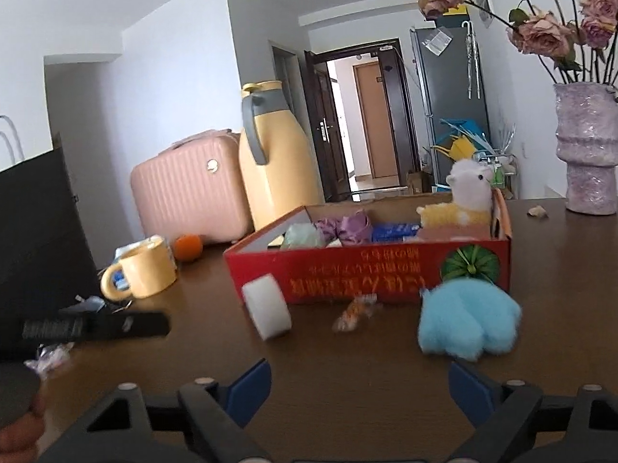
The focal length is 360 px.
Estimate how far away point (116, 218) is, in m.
3.323
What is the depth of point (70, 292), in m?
0.525
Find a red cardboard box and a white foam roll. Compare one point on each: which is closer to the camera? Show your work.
Red cardboard box: at (361, 272), depth ≈ 36.6 cm
White foam roll: at (267, 305), depth ≈ 32.9 cm
Depths: 32.9 < 36.6
Answer: white foam roll
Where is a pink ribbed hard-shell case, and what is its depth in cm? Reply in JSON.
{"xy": [188, 192], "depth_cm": 68.9}
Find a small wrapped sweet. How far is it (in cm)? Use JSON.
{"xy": [354, 313], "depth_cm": 35.2}
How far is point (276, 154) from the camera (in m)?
0.590
